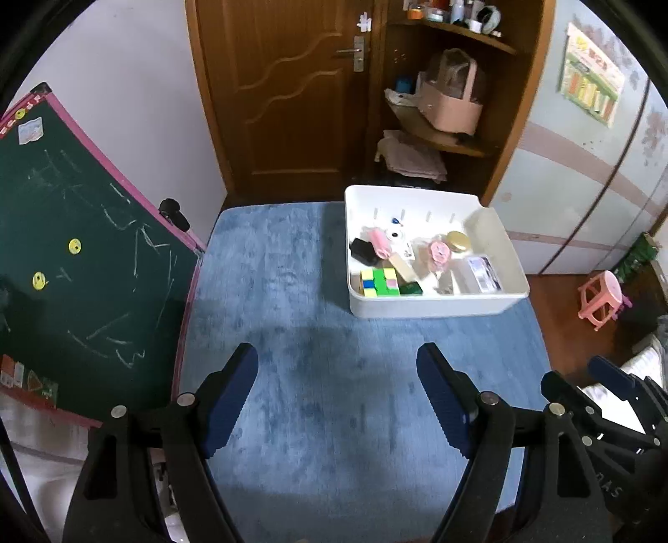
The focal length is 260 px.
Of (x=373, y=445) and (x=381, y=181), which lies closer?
(x=373, y=445)

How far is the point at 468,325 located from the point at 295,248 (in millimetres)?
348

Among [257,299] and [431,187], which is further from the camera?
[431,187]

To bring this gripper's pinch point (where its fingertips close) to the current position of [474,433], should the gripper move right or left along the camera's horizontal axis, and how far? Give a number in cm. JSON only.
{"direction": "right", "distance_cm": 4.5}

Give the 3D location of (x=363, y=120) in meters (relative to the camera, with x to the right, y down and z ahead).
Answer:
(0.152, -0.814, 1.143)

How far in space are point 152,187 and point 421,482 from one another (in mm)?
1132

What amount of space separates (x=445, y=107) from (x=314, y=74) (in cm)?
65.2

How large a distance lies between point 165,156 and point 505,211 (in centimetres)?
141.1

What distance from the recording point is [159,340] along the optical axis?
460mm

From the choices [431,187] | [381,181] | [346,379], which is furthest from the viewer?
[381,181]

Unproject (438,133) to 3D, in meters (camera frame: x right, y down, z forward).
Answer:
(0.371, -0.521, 0.759)

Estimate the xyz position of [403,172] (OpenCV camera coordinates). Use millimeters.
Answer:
(291, -452, 998)

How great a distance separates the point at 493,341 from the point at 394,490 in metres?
0.297

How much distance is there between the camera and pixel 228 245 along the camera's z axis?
1.612ft

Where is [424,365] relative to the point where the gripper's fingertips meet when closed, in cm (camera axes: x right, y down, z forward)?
(4.1, 0.4, -2.4)

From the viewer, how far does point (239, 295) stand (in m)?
0.430

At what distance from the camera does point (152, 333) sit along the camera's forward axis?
44.4 centimetres

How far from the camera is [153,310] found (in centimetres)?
46.0

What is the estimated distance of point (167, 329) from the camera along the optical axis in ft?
1.610

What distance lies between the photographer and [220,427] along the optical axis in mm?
71

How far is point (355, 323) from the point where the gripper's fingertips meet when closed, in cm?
28.0

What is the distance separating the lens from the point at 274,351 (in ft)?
1.236

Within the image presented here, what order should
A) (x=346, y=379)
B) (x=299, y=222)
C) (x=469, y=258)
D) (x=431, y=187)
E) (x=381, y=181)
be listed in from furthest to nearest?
(x=381, y=181) > (x=431, y=187) > (x=299, y=222) > (x=469, y=258) > (x=346, y=379)

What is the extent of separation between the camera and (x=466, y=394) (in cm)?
7.6

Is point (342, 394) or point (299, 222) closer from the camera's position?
point (342, 394)

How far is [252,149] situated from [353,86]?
0.651 metres

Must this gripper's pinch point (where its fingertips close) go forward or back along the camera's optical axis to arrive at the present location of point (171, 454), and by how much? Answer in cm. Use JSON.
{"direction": "back", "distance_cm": 8.2}
